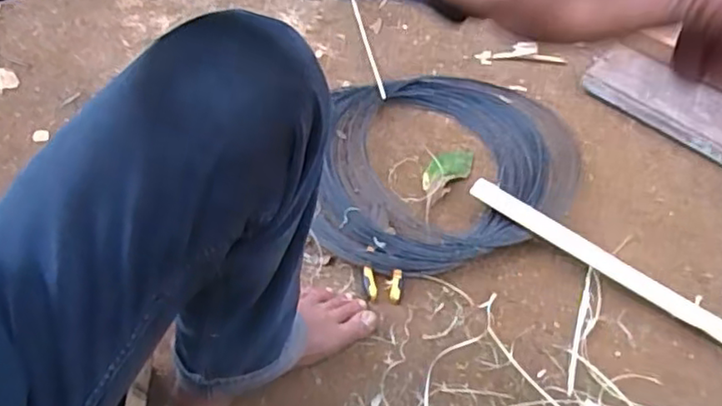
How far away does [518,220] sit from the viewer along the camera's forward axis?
825 mm

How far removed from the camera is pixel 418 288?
0.795 meters

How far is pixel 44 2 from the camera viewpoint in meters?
1.090

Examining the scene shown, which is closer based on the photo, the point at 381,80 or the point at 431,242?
the point at 431,242

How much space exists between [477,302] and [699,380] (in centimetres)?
26.4

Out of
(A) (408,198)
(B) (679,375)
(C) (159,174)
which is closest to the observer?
(C) (159,174)

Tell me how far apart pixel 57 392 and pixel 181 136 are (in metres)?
0.212

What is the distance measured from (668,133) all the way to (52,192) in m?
0.842

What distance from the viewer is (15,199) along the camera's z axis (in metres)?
0.415

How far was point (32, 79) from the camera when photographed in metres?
1.012

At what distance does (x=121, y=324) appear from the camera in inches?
16.86

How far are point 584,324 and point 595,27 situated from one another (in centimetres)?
62.1

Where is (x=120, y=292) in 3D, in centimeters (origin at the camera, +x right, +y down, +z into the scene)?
(-15.9, 5.9, 41.1)

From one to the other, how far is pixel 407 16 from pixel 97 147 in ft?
2.575

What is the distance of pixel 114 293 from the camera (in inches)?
16.13

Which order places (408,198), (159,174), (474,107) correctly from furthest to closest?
(474,107)
(408,198)
(159,174)

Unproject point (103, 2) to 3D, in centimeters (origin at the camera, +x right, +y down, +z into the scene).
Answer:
(-46.0, -36.0, 112.0)

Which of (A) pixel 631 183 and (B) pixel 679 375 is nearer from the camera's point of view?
(B) pixel 679 375

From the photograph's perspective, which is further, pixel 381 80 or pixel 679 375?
pixel 381 80

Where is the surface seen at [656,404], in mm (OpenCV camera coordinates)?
(329, 225, 723)

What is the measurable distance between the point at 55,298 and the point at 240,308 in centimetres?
16.4

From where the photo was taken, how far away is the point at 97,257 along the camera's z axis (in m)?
0.397

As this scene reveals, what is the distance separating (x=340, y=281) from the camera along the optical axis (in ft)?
2.613
